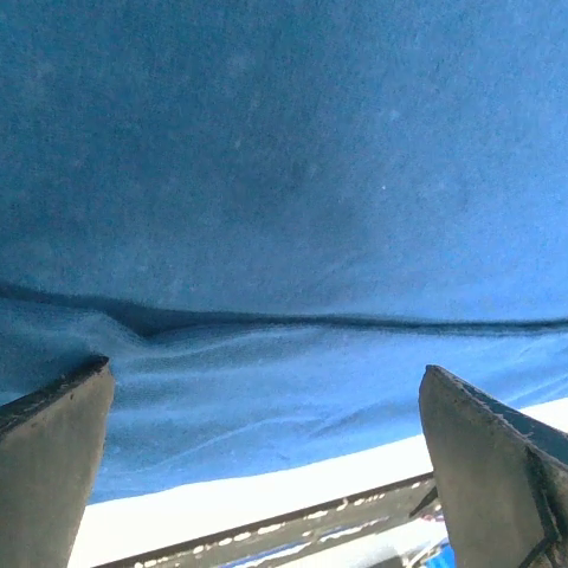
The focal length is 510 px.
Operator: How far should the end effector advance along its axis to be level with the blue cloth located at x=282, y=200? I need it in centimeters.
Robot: 1.7 cm
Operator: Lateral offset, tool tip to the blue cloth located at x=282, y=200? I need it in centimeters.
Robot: right by 0.6 cm
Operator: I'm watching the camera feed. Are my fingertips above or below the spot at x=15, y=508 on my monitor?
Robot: above
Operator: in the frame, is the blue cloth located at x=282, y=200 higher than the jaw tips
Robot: yes
